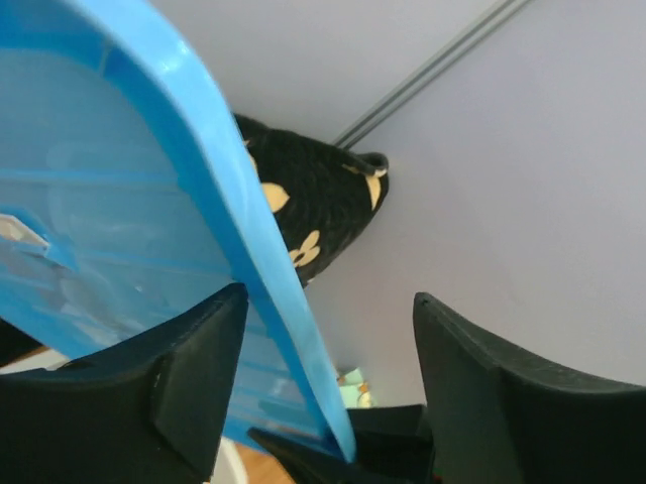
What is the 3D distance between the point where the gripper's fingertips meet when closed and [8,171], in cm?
13.5

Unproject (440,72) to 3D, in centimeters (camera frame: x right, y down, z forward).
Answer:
(21.2, -33.1, 74.6)

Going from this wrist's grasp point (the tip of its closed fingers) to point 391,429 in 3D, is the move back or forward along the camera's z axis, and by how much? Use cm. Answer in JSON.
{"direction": "forward", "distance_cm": 9.4}

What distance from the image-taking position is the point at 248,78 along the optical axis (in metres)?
0.530

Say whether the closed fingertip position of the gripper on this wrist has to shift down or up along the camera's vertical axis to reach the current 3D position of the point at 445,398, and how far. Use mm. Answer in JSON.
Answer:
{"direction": "down", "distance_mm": 24}

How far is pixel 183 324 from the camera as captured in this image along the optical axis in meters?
0.101

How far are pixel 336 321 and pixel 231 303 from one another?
0.829 meters

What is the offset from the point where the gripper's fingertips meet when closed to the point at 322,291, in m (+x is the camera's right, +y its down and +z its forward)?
(-0.016, 0.093, 0.803)

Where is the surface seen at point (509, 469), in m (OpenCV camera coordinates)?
(0.033, 0.042, 0.072)

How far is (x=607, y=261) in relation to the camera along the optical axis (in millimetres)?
646

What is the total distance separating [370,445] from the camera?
0.821 ft

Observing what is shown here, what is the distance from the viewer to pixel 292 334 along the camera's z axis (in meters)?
0.143

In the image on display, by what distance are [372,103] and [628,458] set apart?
0.807 meters

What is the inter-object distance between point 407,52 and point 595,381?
28.32 inches

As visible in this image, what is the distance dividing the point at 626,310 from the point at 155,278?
0.739 metres

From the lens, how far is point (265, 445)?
26.3 cm

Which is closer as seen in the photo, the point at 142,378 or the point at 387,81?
the point at 142,378

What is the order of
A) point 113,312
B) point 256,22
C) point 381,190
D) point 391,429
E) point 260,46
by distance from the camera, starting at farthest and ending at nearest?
point 381,190, point 260,46, point 256,22, point 391,429, point 113,312

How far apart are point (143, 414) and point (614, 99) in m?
0.771

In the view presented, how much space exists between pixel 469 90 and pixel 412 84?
0.109 m

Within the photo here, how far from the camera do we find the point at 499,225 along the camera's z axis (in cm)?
73.0

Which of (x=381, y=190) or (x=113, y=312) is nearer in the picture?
(x=113, y=312)

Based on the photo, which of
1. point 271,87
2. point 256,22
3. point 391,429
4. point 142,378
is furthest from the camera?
point 271,87

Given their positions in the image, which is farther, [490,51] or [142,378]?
[490,51]

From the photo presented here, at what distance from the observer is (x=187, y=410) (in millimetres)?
95

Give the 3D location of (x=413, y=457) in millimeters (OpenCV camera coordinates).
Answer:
(51, 128, 237)

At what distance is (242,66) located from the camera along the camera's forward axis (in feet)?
1.649
